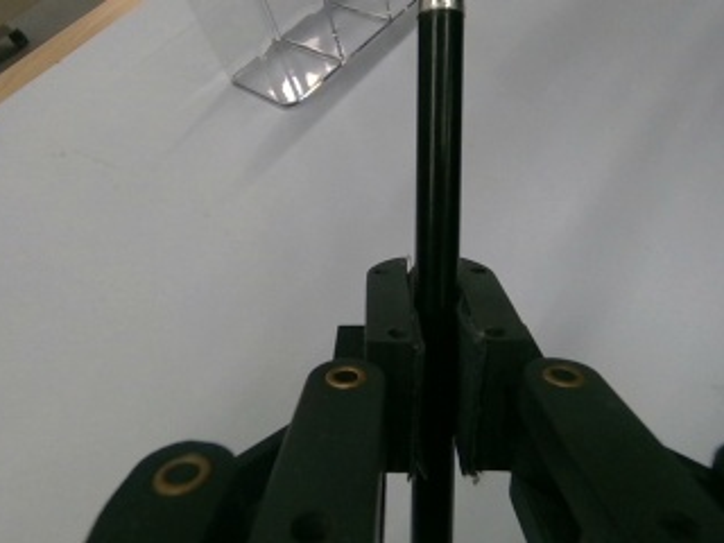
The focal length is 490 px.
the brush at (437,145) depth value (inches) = 2.9
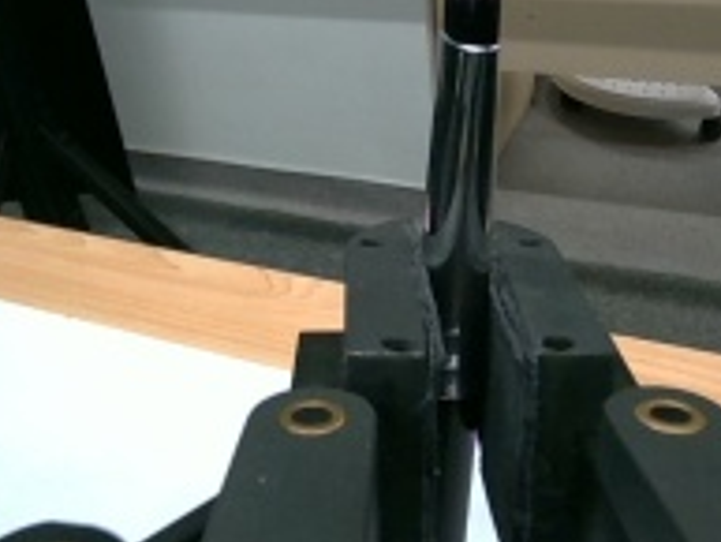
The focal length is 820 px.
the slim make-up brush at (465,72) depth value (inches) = 3.4
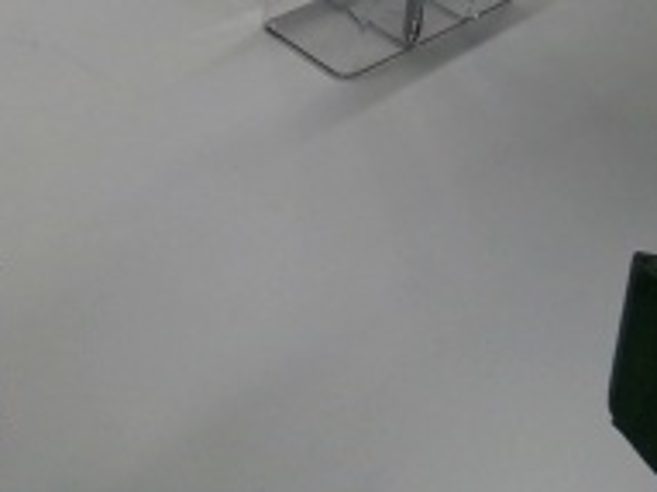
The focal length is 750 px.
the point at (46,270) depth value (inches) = 9.6
